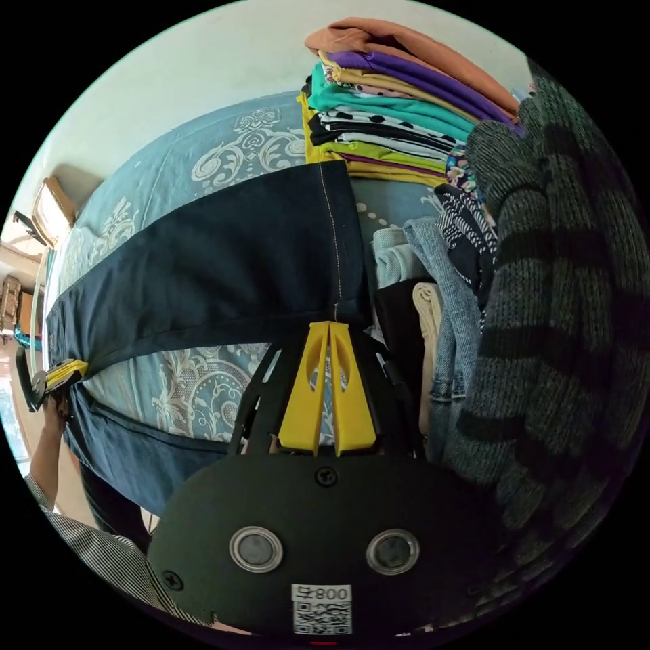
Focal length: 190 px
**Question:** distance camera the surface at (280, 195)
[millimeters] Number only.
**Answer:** 193

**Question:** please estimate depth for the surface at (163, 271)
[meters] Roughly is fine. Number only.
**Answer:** 0.20

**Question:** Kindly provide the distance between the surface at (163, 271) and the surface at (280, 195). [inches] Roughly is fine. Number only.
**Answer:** 7

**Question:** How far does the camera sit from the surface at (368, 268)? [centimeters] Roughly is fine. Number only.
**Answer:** 20

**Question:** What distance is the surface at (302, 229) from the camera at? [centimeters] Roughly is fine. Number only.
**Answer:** 19

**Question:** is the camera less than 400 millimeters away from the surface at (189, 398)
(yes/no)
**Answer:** yes

